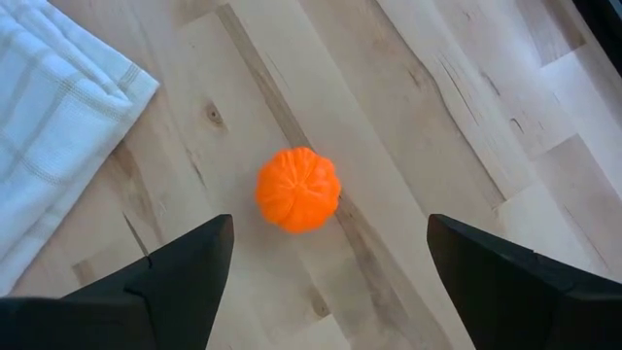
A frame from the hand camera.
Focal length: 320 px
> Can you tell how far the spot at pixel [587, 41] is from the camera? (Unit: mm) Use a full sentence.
The estimated depth of the spot at pixel [587, 41] from the camera is 236 mm.
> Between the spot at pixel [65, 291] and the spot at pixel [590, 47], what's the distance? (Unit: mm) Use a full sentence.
A straight line from the spot at pixel [65, 291] to the spot at pixel [590, 47] would be 408 mm long.
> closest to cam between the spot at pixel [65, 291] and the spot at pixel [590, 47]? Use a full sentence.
Of the spot at pixel [65, 291] and the spot at pixel [590, 47], the shallower in depth is the spot at pixel [65, 291].
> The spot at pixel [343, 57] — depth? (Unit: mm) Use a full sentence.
Along the camera's viewing axis, the spot at pixel [343, 57] is 226 mm out.
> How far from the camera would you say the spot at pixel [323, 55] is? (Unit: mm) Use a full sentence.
The spot at pixel [323, 55] sits 225 mm from the camera.
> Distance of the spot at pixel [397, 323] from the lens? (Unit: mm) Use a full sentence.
The range from the camera to the spot at pixel [397, 323] is 211 mm.
